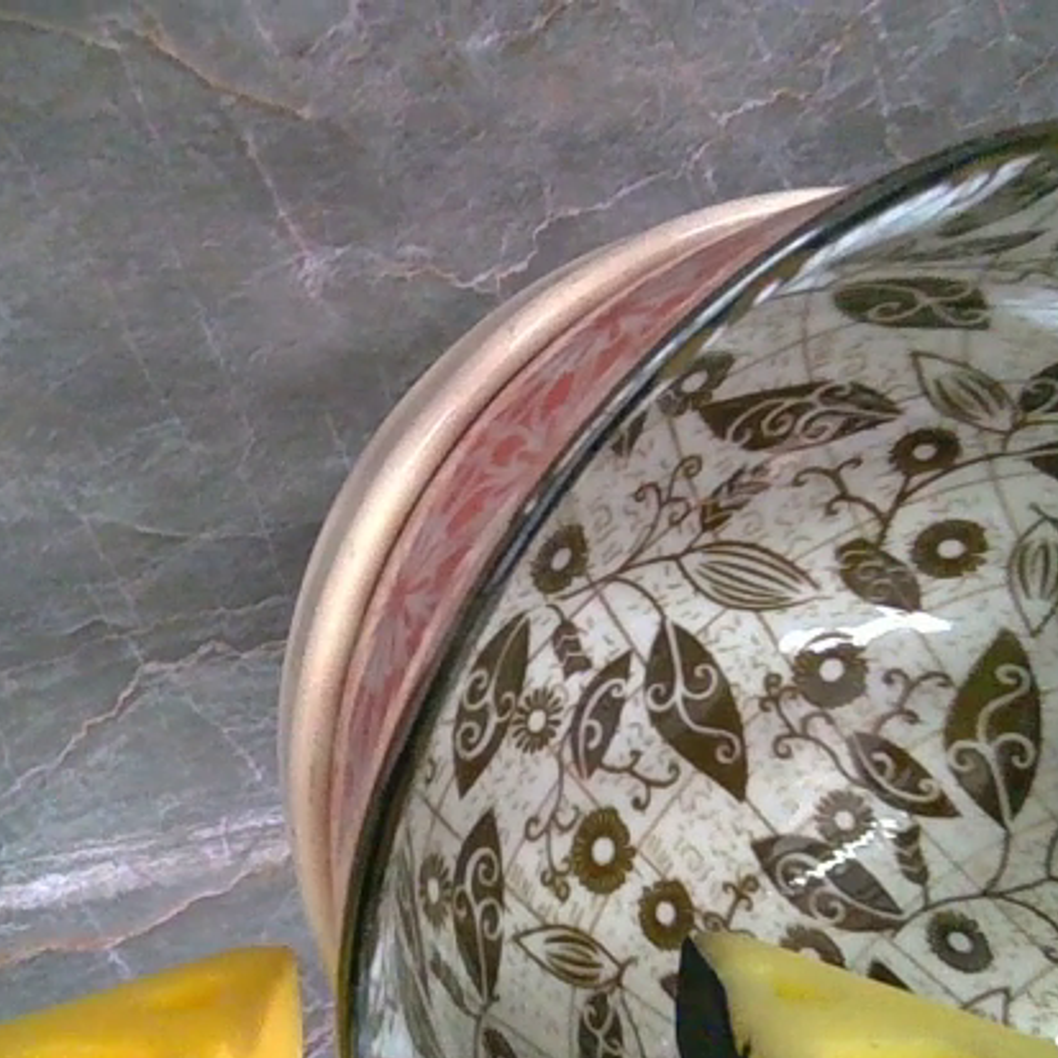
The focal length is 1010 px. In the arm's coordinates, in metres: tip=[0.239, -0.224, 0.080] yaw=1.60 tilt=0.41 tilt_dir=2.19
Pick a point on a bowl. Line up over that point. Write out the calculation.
Bowl: pixel (944, 485)
Going straight down, the gripper lands at: (340, 746)
Error right in the picture ≈ 0.069 m
Error up in the picture ≈ 0.041 m
Picture right, in the arm's axes = (cos(yaw), sin(yaw)) = (cos(1.60), sin(1.60)) = (-0.029, 1.000)
Picture up, in the arm's axes = (-sin(yaw), cos(yaw)) = (-1.000, -0.029)
Move = error right · picture right + error up · picture up = 0.069 · (-0.029, 1.000) + 0.041 · (-1.000, -0.029) = (-0.043, 0.068) m
New position = tip + move = (0.239, -0.224) + (-0.043, 0.068) = (0.196, -0.156) m
Distance to move = √((-0.043)² + 0.068²) = 0.080 m
Lined up before the move (within 0.02 m)? 0.080 ≥ 0.02, so no
